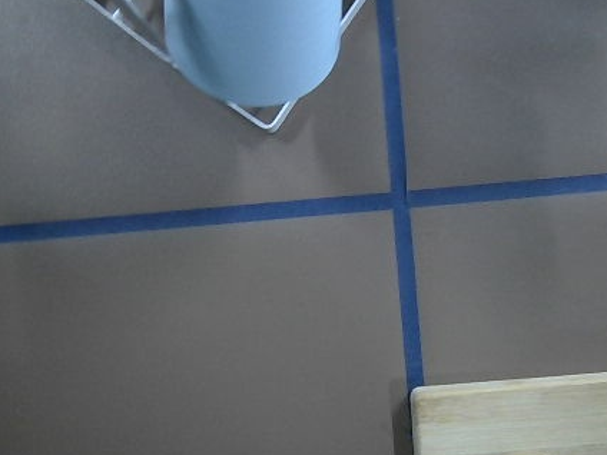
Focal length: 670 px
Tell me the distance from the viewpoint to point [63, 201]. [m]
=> 0.390
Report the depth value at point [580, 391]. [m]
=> 0.350
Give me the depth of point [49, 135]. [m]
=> 0.392
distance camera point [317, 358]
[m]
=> 0.375
